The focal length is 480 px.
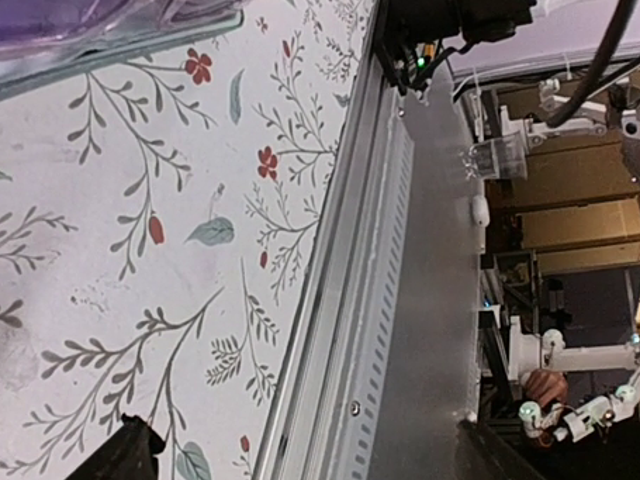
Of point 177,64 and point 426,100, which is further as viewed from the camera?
point 426,100

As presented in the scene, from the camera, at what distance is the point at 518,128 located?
1324 mm

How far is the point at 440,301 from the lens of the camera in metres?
0.520

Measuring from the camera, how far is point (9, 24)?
0.100 meters

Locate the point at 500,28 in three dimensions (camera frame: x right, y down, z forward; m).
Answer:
(0.174, -0.199, 0.406)

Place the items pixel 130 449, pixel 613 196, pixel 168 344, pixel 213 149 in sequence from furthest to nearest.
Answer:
pixel 613 196 → pixel 213 149 → pixel 168 344 → pixel 130 449

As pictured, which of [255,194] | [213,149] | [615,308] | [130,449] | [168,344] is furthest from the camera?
[615,308]

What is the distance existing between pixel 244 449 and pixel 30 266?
0.415ft

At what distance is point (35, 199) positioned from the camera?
125 millimetres

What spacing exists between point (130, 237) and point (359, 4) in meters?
0.331

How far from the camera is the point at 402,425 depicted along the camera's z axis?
1.246 feet

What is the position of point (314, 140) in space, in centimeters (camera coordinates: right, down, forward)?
(-0.3, -6.1, 28.7)

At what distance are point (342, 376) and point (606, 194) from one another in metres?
5.404

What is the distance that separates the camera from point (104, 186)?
14.9 centimetres

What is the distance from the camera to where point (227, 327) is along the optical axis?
0.201 metres

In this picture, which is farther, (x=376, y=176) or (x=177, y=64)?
(x=376, y=176)

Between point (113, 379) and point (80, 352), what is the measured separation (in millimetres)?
16

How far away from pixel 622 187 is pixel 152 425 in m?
5.572

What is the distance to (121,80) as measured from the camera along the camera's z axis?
157 mm

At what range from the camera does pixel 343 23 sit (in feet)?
1.165

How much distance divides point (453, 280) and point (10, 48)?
1.836ft

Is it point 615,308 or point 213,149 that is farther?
point 615,308

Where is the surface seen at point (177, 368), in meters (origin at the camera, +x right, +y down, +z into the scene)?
(-0.053, 0.049, 0.172)
